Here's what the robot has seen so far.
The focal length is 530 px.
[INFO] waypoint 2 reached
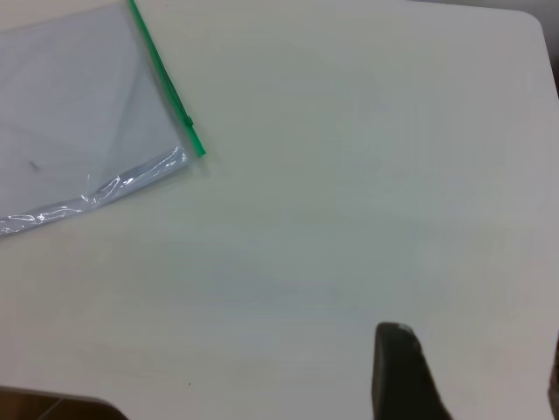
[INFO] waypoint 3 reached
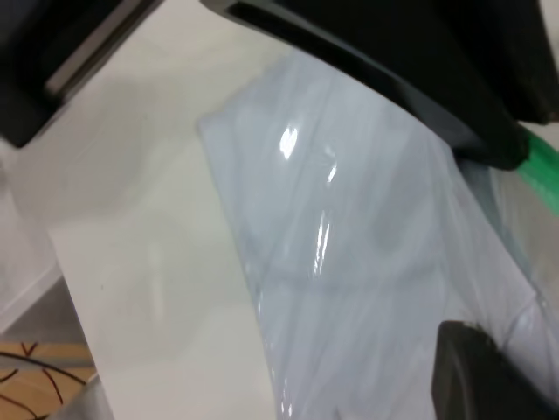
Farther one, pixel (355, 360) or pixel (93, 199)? pixel (93, 199)
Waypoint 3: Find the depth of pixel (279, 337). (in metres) 0.312
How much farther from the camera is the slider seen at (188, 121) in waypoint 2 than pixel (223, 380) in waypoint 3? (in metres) 0.263
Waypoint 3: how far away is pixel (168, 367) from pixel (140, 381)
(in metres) 0.028
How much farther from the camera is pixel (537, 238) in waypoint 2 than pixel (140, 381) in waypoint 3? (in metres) 0.157
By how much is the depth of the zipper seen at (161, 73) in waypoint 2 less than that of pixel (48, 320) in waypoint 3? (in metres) 0.386
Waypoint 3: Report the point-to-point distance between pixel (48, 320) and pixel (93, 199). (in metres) 0.688
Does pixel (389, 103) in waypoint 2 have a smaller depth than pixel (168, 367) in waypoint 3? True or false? false
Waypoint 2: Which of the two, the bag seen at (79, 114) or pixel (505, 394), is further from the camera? bag seen at (79, 114)
